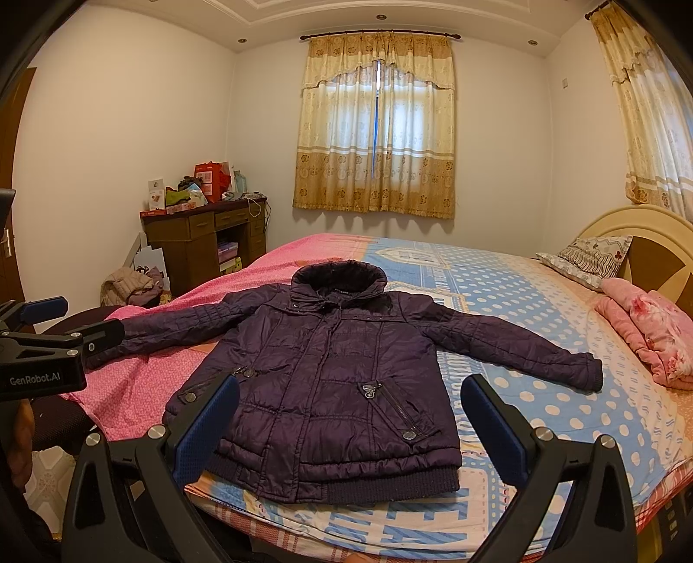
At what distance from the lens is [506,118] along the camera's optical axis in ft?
5.262

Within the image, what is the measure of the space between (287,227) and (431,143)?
1.492 meters

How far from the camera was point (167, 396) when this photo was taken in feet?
1.125

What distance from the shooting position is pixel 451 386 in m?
0.399

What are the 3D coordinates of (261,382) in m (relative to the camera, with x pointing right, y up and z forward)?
(-0.131, -0.124, 0.373)

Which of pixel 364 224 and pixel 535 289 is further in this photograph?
pixel 364 224

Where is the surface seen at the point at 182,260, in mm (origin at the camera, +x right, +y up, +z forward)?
(-1123, 261, 1554)

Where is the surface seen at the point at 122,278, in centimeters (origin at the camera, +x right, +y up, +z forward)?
(-146.2, 13.3, 126.9)

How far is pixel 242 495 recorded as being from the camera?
9.24 inches

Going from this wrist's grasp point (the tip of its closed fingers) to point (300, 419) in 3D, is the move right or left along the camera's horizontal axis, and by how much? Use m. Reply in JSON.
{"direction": "left", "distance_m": 0.064}

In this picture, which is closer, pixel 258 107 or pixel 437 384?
pixel 437 384

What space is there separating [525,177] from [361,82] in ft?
5.258

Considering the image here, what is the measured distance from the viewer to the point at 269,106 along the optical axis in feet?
6.569

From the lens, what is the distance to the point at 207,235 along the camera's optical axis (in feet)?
5.463

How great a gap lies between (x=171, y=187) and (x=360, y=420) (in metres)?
2.275

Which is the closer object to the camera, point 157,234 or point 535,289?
point 535,289

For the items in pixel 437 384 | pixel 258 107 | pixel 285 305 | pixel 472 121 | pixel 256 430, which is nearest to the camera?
pixel 256 430

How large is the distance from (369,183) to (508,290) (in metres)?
1.596

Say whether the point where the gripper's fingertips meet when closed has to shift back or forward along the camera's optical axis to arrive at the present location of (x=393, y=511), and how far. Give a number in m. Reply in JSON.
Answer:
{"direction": "forward", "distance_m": 0.086}

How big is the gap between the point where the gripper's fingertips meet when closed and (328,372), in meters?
0.289

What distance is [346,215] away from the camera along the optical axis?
2.274 metres

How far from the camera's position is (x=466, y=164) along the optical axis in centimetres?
186.2

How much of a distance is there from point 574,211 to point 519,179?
576mm

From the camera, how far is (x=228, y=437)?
0.281 m

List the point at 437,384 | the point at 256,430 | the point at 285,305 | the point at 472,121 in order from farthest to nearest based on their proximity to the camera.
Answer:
the point at 472,121
the point at 285,305
the point at 437,384
the point at 256,430

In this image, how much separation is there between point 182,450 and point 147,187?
2200 mm

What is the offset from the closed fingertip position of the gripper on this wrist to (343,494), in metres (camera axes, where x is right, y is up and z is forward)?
(-0.008, -0.167, 0.099)
